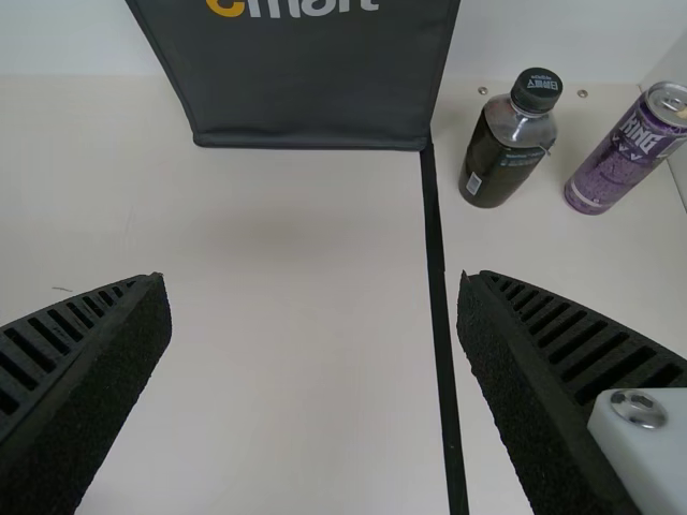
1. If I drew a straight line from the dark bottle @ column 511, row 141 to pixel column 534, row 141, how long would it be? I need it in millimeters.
about 21mm
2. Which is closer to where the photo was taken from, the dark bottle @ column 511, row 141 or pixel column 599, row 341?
pixel column 599, row 341
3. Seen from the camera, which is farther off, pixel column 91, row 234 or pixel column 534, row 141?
pixel column 91, row 234
